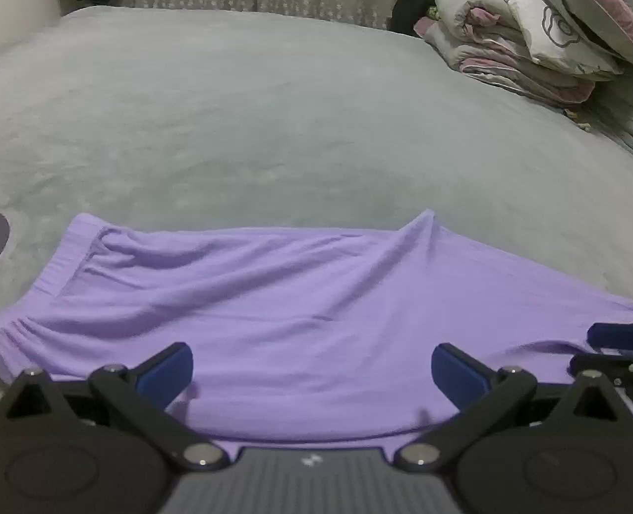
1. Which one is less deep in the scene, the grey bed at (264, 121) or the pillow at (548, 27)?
Of the grey bed at (264, 121) and the pillow at (548, 27), the camera is closer to the grey bed.
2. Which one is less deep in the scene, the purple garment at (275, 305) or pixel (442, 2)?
Of the purple garment at (275, 305) and pixel (442, 2), the camera is closer to the purple garment at (275, 305).
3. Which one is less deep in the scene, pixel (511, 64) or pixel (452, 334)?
Of pixel (511, 64) and pixel (452, 334), the camera is closer to pixel (452, 334).
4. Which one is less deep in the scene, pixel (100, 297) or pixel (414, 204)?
Of pixel (100, 297) and pixel (414, 204), the camera is closer to pixel (100, 297).
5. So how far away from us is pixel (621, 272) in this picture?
Looking through the camera, pixel (621, 272) is about 297 millimeters away.
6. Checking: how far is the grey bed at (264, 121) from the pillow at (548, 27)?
Going straight from the grey bed at (264, 121) to the pillow at (548, 27) covers 877 millimeters.
